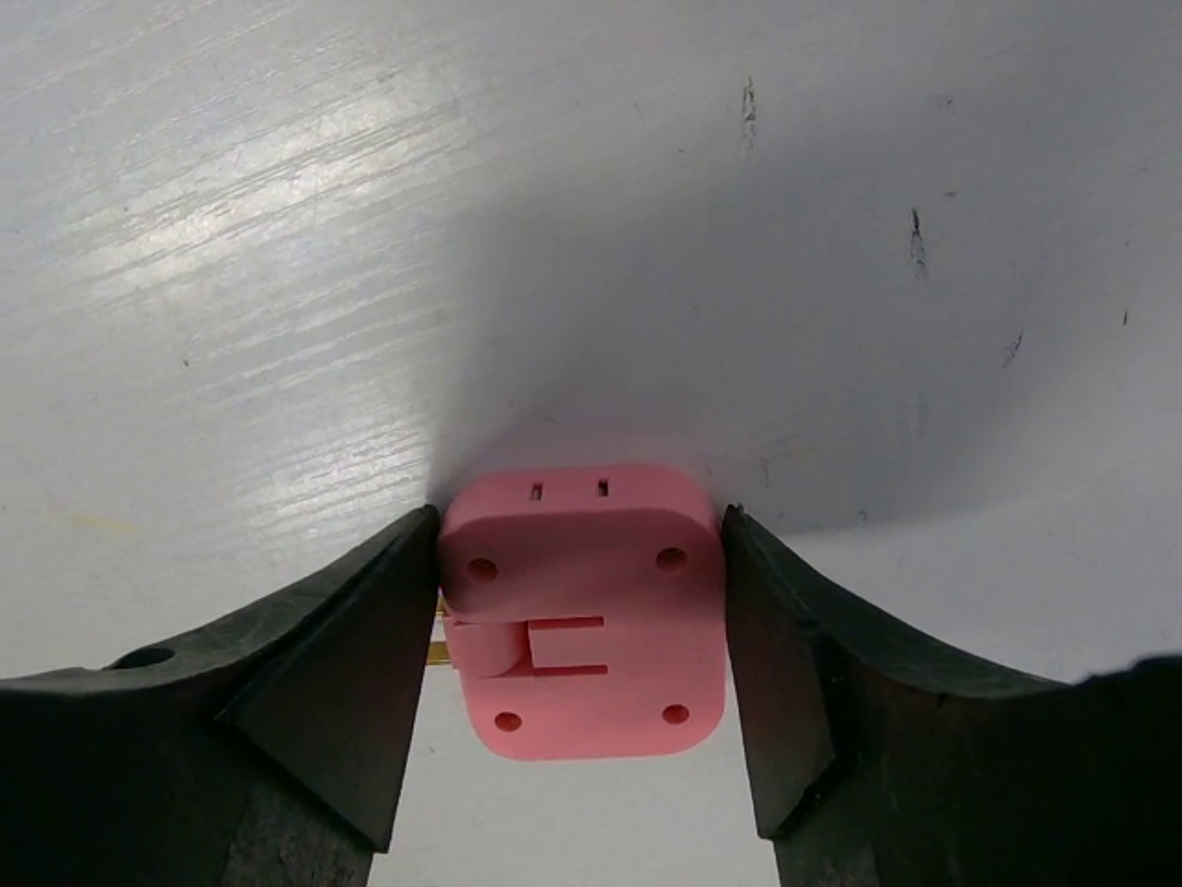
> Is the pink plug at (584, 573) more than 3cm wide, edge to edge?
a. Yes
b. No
a
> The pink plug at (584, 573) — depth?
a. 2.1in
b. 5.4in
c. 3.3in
b
